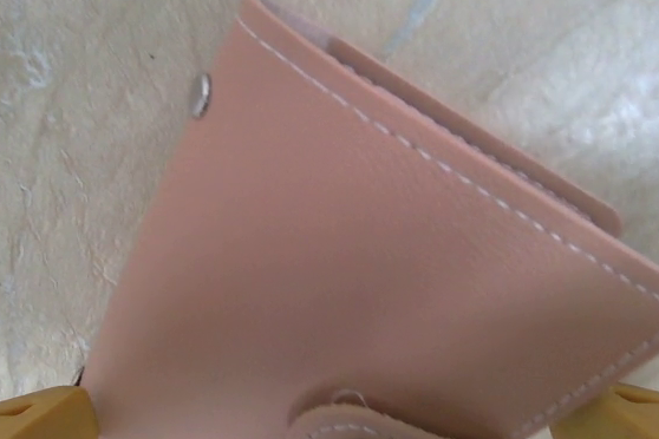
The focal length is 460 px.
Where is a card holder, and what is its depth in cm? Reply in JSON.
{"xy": [389, 282], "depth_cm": 6.7}
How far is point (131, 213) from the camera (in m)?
0.10
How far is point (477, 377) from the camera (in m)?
0.07
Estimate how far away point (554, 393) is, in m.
0.07
